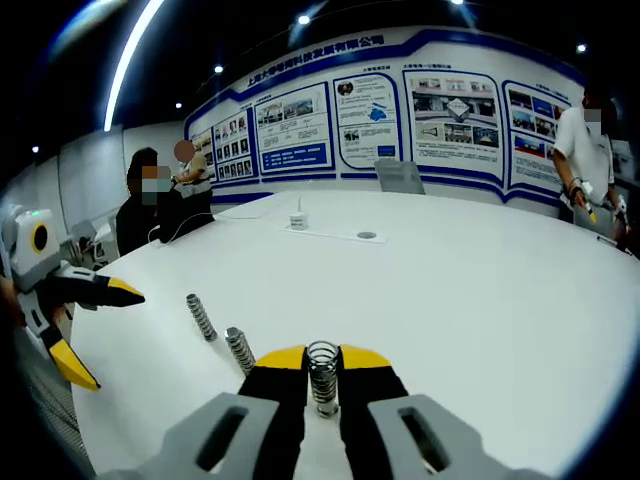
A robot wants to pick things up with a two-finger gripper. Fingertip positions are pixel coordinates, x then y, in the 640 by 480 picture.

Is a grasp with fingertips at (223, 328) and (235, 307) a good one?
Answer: No

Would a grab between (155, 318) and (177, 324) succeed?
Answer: No

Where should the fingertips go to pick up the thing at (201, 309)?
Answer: [[194, 329], [208, 310]]

